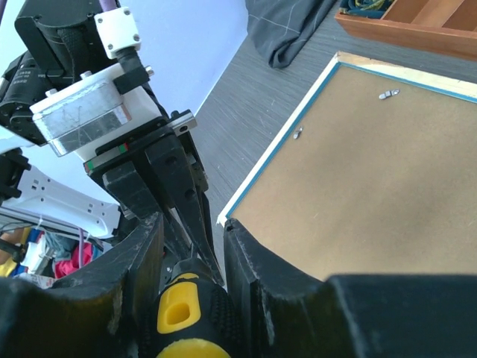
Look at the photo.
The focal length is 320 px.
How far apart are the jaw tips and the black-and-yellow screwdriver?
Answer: 0.070m
